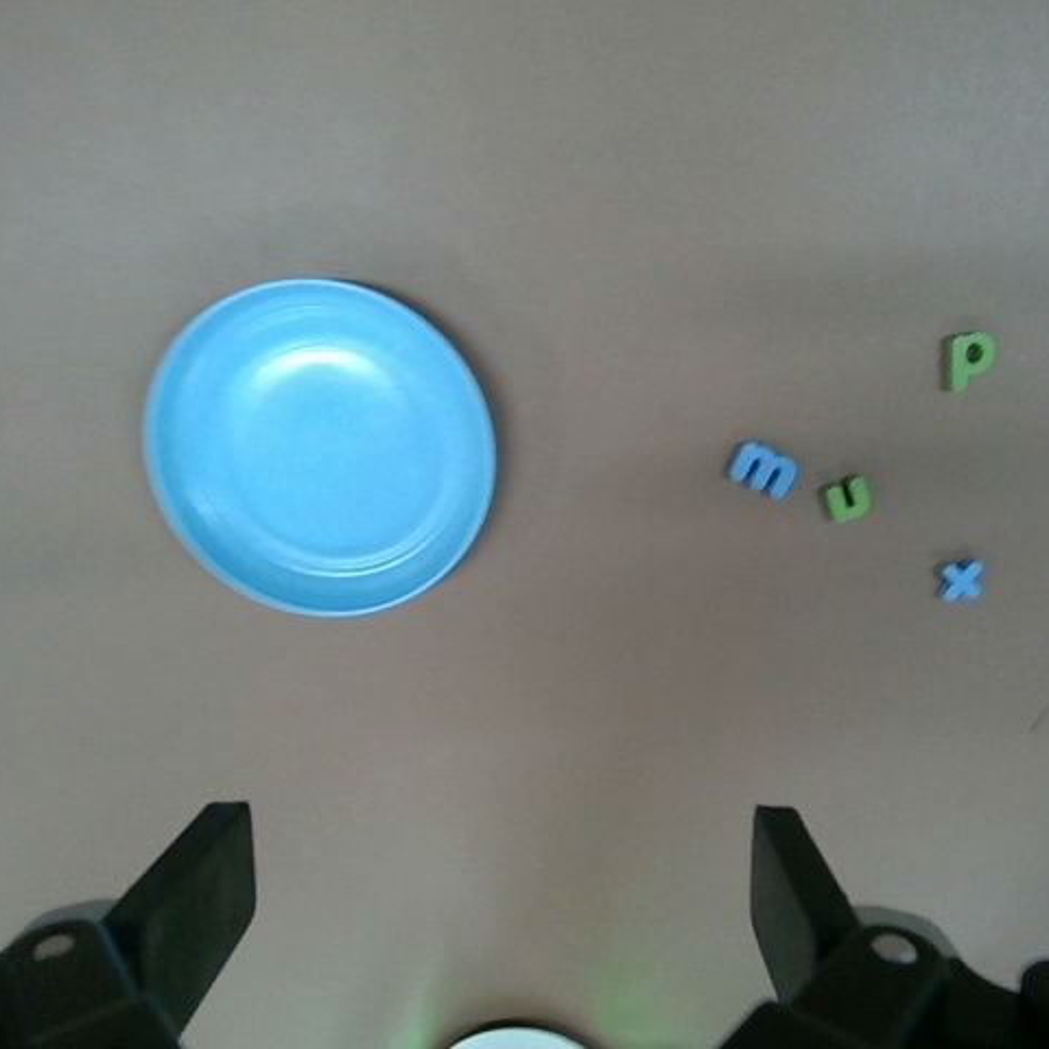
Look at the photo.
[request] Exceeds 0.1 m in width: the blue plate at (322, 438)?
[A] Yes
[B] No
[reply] [A] Yes
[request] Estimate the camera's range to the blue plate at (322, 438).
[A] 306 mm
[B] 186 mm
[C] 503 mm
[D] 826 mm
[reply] [C] 503 mm
